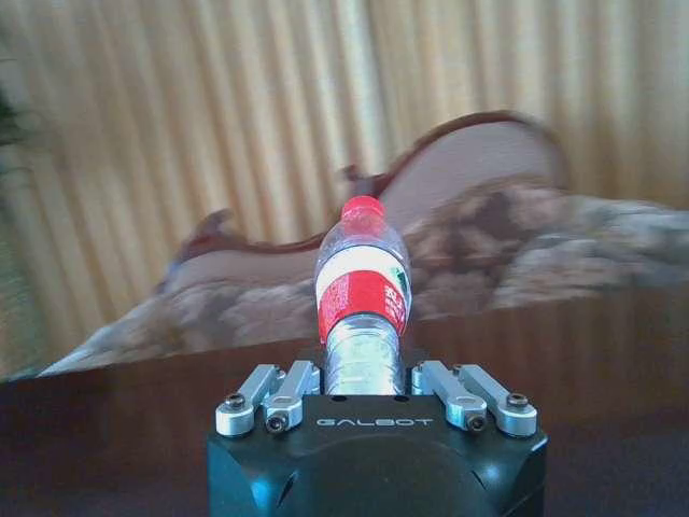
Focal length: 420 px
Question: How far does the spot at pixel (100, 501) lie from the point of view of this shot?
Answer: About 0.33 m.

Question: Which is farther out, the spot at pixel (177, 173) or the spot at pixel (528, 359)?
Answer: The spot at pixel (177, 173).

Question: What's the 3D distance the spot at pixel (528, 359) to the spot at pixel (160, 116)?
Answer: About 2.18 m.

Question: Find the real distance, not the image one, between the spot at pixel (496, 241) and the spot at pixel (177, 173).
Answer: About 1.64 m.

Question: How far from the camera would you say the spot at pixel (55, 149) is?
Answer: About 2.17 m.

